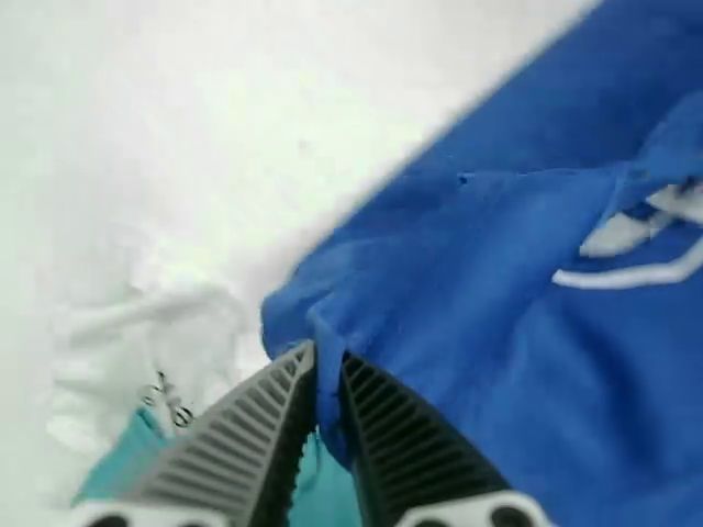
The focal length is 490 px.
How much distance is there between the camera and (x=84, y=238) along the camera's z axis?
0.27m

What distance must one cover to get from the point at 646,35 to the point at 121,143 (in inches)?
9.42

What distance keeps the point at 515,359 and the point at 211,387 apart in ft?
0.47

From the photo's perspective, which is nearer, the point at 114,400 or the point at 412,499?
the point at 412,499

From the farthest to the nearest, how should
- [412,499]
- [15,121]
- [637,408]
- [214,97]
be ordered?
1. [15,121]
2. [214,97]
3. [637,408]
4. [412,499]

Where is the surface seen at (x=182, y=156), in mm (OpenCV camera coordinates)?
(-85, -54, 248)

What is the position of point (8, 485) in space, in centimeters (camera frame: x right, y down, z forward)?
(-22.0, 14.2, 31.5)

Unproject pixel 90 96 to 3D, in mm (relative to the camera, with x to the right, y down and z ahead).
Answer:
(-136, -87, 258)

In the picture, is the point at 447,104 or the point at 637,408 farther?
the point at 447,104

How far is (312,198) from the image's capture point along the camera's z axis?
0.765 ft

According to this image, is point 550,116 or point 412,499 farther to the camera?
point 550,116

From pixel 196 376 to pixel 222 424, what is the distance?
16.9 cm

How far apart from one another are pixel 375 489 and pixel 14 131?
11.40 inches

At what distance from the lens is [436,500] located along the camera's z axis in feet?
0.27

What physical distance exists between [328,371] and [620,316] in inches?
4.92

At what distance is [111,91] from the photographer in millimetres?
254

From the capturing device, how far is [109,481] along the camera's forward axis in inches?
9.52

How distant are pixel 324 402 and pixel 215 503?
4.6 centimetres

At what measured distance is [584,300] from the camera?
19.2cm

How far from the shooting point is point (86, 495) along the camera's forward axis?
9.71 inches

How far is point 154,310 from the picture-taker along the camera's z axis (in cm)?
25.4

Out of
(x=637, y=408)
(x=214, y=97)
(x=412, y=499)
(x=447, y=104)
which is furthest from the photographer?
(x=214, y=97)

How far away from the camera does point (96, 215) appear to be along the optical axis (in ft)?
0.87
